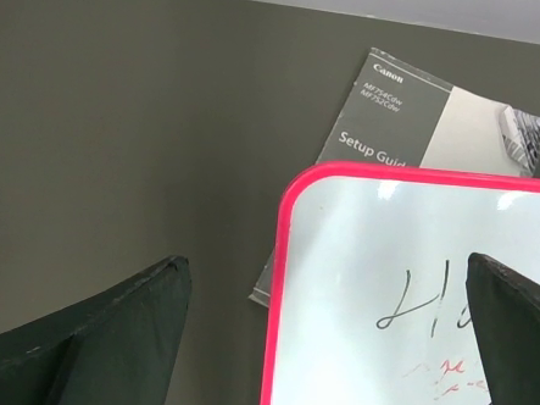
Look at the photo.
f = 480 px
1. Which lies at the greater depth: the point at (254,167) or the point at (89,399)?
The point at (254,167)
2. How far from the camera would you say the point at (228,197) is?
40.9 centimetres
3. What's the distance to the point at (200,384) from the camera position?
37.2 centimetres
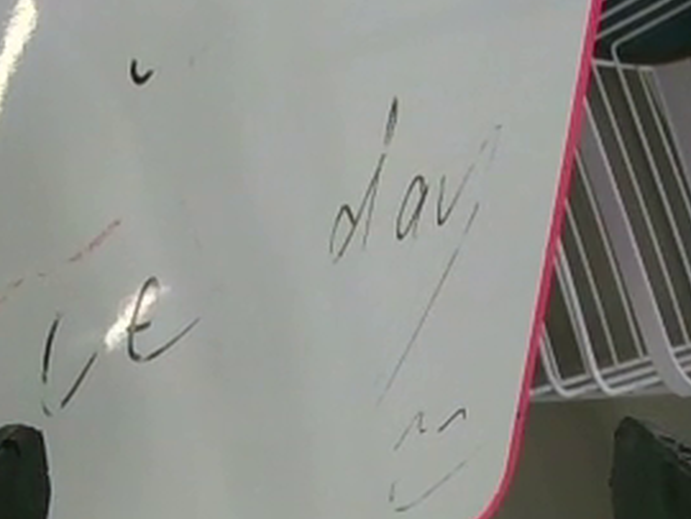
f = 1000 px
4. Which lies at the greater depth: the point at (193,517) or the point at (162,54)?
The point at (193,517)
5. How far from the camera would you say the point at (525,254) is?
37.5 centimetres
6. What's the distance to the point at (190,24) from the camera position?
21.4 centimetres
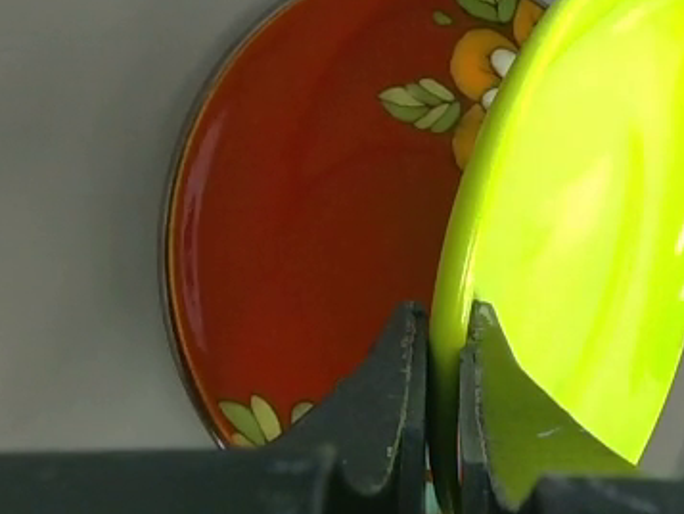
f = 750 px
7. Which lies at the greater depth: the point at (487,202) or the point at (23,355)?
The point at (23,355)
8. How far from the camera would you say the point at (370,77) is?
19.9 centimetres
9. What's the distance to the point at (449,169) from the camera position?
21.4 centimetres
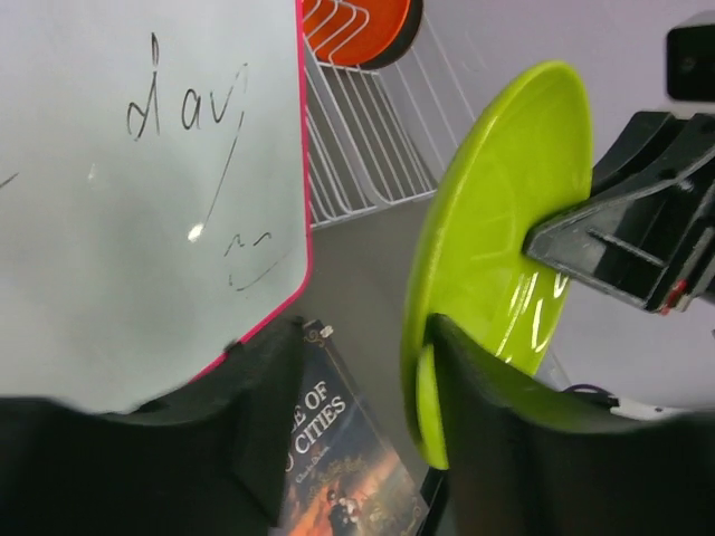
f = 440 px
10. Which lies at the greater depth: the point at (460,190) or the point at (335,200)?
The point at (335,200)
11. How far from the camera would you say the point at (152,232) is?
22.3 centimetres
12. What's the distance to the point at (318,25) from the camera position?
49.2 centimetres
